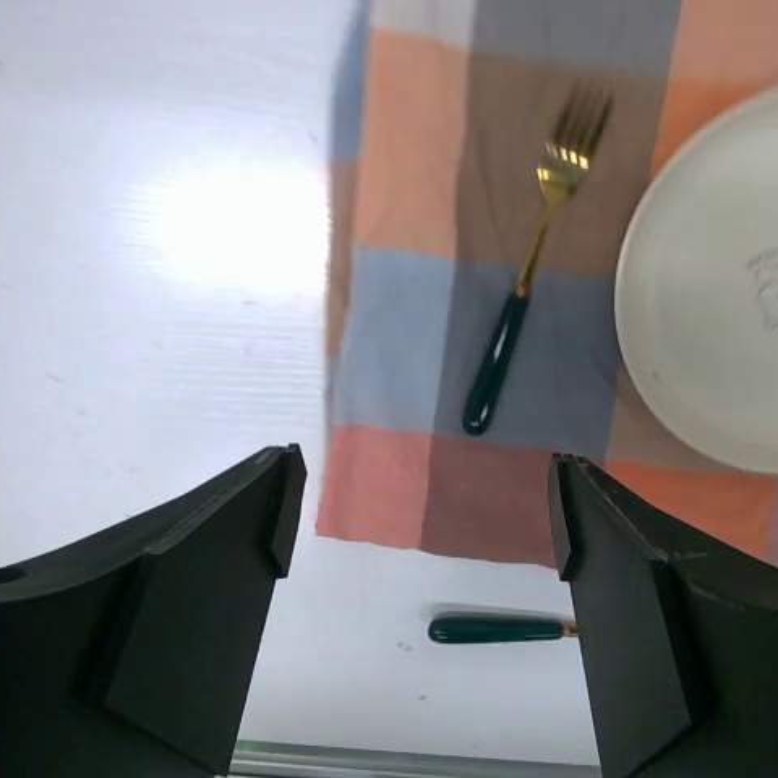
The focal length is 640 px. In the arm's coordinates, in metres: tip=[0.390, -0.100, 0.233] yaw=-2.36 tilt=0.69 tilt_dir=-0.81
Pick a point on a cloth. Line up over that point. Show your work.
Cloth: pixel (467, 81)
Spot straight below the gripper: (433, 351)
Offset right in the image ~ 0.016 m
Offset up in the image ~ 0.136 m
Image right, in the arm's axes = (cos(yaw), sin(yaw)) = (cos(-2.36), sin(-2.36)) = (-0.710, -0.704)
Image up, in the arm's axes = (-sin(yaw), cos(yaw)) = (0.704, -0.710)
Move = offset right * image right + offset up * image up = 0.016 * (-0.710, -0.704) + 0.136 * (0.704, -0.710) = (0.084, -0.108) m
Goal = tip + move = (0.390, -0.100) + (0.084, -0.108) = (0.474, -0.208) m
Length of the move = sqrt(0.084**2 + (-0.108)**2) = 0.137 m
Already lined up (within 0.02 m)? 0.137 >= 0.02, so no
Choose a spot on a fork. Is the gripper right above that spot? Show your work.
Fork: pixel (571, 146)
Spot straight below the gripper: (433, 351)
Offset right in the image ~ 0.070 m
Offset up in the image ~ 0.106 m
Image right, in the arm's axes = (cos(yaw), sin(yaw)) = (cos(-2.36), sin(-2.36)) = (-0.710, -0.704)
Image up, in the arm's axes = (-sin(yaw), cos(yaw)) = (0.704, -0.710)
Move = offset right * image right + offset up * image up = 0.070 * (-0.710, -0.704) + 0.106 * (0.704, -0.710) = (0.025, -0.125) m
Goal = tip + move = (0.390, -0.100) + (0.025, -0.125) = (0.415, -0.225) m
Length of the move = sqrt(0.025**2 + (-0.125)**2) = 0.127 m
Lined up (within 0.02 m)? 0.127 >= 0.02, so no
